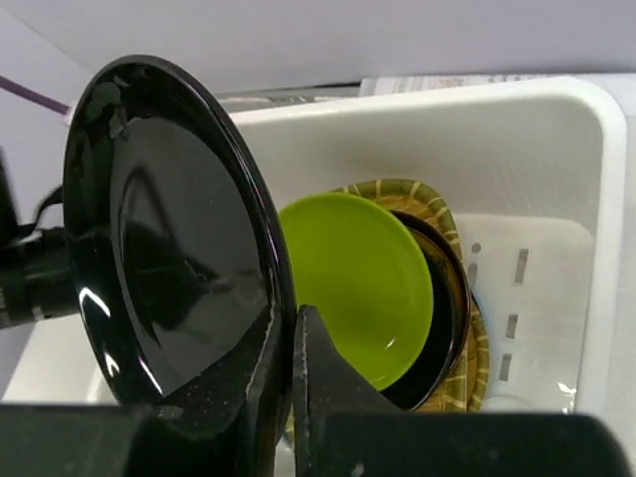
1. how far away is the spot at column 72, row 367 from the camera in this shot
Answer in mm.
685 mm
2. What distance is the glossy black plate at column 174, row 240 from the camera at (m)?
0.197 m
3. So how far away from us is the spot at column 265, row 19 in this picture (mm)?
565 mm
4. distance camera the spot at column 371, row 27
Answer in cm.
52.0 cm
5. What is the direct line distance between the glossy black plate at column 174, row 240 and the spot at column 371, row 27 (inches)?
15.8 in
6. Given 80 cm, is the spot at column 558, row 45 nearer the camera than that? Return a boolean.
true
